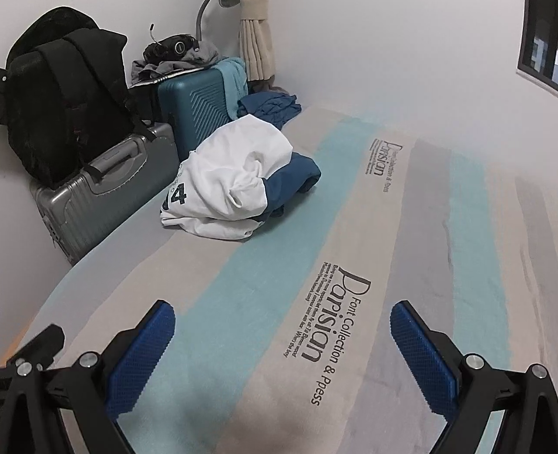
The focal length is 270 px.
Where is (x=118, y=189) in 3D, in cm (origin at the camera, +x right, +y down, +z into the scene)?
(-45.9, -10.9, 65.6)

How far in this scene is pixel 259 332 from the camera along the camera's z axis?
41.7cm

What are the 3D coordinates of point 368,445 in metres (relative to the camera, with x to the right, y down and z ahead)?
(0.127, 0.314, 0.268)

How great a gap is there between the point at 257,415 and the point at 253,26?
119.6 cm

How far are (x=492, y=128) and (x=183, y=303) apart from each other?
120.8cm

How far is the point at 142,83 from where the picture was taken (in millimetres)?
733

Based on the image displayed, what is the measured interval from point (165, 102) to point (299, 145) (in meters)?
0.48

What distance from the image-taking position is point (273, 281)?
1.629ft

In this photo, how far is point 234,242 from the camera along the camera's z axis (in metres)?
0.57

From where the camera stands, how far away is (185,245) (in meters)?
0.56

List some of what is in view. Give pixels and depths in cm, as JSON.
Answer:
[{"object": "white shirt", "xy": [230, 181], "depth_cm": 52.3}, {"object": "bedsheet", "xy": [321, 251], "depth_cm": 55.7}]

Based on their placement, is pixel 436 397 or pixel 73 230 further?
pixel 73 230

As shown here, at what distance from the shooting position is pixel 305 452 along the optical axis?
0.27 meters

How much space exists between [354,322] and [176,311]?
31.8 centimetres

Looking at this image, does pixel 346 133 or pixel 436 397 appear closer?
pixel 436 397

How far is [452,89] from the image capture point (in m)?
0.77

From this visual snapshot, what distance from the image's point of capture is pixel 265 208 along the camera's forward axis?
507 millimetres

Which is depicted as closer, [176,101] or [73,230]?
[73,230]
